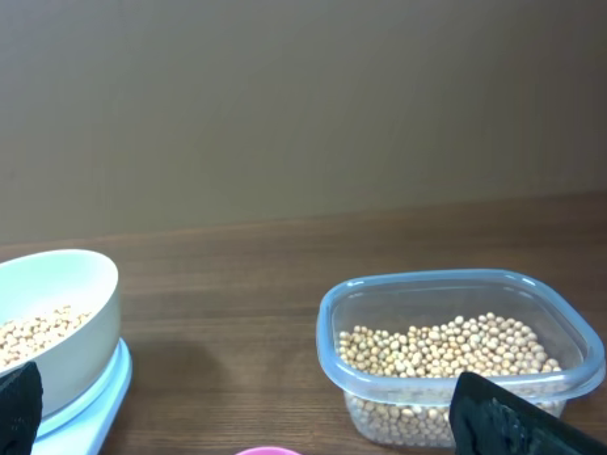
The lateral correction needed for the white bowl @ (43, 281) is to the left.
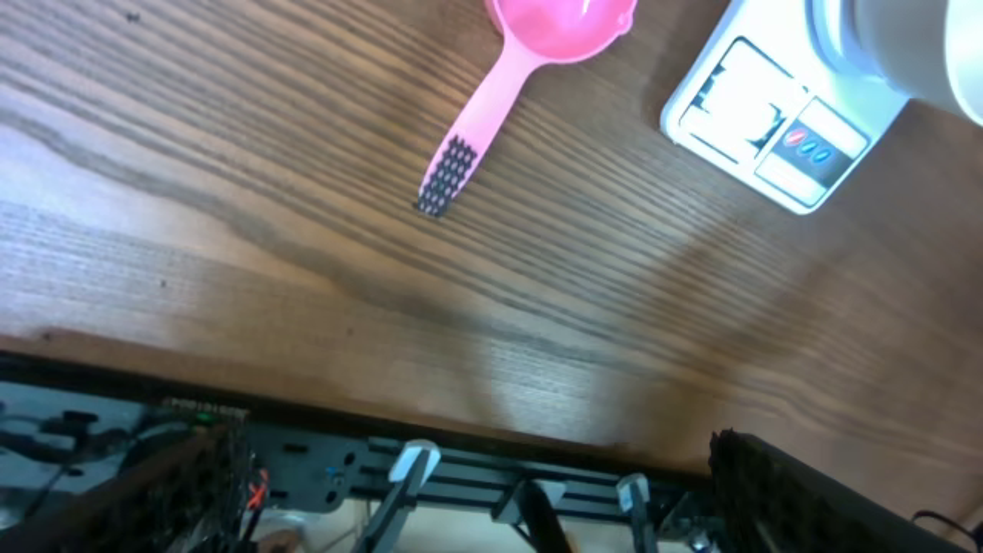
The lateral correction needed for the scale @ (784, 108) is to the right.
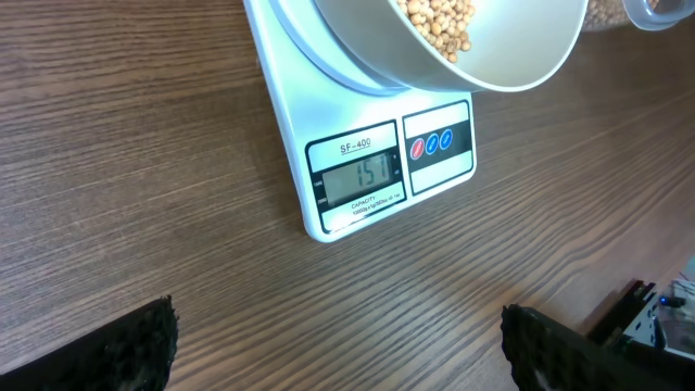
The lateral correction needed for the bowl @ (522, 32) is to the right.
